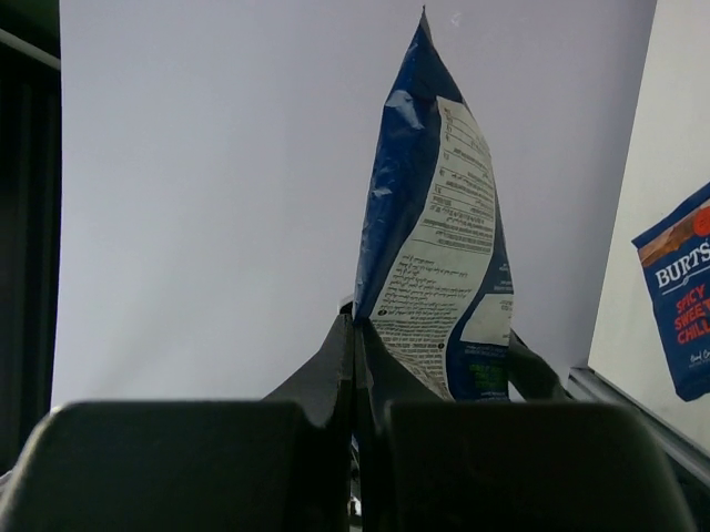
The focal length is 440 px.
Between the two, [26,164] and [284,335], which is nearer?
[284,335]

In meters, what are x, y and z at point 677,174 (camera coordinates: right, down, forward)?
(0.390, -0.118, 0.527)

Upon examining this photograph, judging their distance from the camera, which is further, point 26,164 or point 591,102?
point 26,164

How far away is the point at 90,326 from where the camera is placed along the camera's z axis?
2.572 ft

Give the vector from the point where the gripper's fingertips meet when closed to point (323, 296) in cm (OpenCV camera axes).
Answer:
(-6.0, 2.5, 59.7)

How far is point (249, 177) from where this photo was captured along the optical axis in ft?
2.388

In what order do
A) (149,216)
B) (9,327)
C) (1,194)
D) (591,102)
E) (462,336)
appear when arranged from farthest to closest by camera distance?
(9,327) > (1,194) > (149,216) > (591,102) > (462,336)

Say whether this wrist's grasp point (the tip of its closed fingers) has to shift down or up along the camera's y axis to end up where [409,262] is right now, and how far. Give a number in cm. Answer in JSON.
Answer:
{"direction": "up", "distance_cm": 2.2}

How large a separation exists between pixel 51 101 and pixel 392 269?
2.429 meters

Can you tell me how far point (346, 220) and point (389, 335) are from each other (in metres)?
0.592

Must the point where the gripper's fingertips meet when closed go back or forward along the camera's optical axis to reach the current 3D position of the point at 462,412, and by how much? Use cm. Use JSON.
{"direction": "back", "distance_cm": 11.6}

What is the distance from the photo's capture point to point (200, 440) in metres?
0.032

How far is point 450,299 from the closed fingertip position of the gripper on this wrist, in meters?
0.037

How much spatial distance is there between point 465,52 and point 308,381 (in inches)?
28.17

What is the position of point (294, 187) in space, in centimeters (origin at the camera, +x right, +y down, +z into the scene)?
(-10.8, -13.8, 72.4)

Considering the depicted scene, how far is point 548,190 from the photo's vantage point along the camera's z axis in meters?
0.697

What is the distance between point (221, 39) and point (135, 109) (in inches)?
7.32

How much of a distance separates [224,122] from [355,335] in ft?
2.253

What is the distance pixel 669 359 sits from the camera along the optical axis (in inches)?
18.54

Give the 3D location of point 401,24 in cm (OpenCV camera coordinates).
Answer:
(6.5, -38.7, 67.9)

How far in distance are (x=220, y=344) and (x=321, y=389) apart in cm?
73.5

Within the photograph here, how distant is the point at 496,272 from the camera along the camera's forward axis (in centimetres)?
17.1

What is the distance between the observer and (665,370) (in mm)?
503

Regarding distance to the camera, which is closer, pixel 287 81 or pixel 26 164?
pixel 287 81

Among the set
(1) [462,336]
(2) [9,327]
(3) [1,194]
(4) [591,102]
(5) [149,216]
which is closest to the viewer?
(1) [462,336]

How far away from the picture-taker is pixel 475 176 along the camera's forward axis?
152 millimetres

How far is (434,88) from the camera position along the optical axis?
0.445ft
